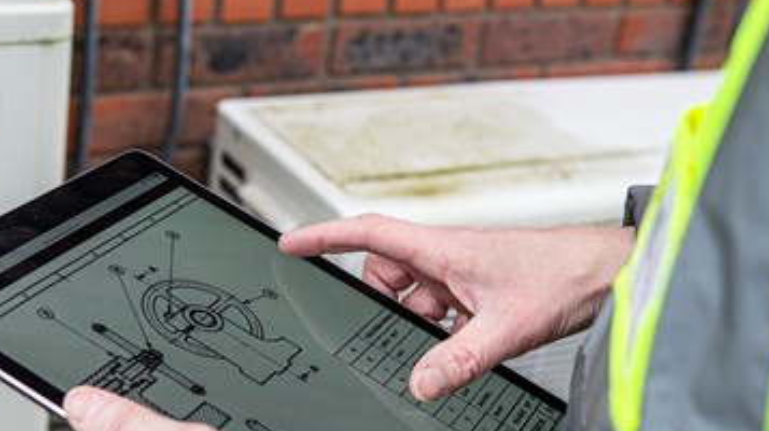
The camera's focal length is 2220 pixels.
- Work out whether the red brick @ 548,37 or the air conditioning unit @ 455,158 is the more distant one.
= red brick
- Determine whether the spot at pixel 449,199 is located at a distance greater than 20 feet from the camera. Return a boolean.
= False
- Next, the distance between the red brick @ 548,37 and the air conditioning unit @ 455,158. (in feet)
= 1.8
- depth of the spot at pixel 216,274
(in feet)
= 7.2
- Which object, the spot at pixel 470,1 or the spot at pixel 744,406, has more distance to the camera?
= spot at pixel 470,1
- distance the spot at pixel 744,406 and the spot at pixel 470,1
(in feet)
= 5.7
